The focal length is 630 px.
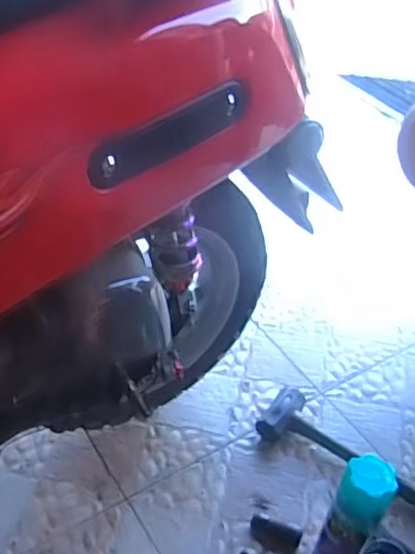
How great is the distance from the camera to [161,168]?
55.3cm

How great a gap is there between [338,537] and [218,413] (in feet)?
1.034

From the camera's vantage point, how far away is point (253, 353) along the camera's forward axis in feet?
3.983

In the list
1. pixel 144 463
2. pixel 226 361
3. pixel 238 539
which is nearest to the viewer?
pixel 238 539

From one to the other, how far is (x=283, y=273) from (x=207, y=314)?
0.381 m

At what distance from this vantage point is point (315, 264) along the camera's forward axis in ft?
4.434

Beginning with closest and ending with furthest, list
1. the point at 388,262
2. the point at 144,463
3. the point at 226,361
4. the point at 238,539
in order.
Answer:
the point at 238,539
the point at 144,463
the point at 226,361
the point at 388,262

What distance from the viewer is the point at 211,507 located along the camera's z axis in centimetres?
96.4

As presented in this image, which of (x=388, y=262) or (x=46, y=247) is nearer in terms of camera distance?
(x=46, y=247)

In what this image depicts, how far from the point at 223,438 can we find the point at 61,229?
0.653 metres

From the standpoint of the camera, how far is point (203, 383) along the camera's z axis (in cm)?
115.1

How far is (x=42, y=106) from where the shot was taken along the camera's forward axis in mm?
467

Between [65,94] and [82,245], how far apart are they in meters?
0.129

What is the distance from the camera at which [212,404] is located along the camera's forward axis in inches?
44.17

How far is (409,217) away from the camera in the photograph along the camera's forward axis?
4.794 feet

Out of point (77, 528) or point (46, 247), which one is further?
point (77, 528)

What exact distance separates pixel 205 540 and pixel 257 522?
85 millimetres

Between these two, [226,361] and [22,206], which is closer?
[22,206]

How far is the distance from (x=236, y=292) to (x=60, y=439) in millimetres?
393

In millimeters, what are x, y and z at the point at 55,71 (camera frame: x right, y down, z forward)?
(-111, -147, 465)

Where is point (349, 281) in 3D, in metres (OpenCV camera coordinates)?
(0.300, 0.011, 1.349)

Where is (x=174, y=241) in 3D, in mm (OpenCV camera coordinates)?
(-39, -42, 753)

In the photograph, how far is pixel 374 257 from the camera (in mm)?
1378
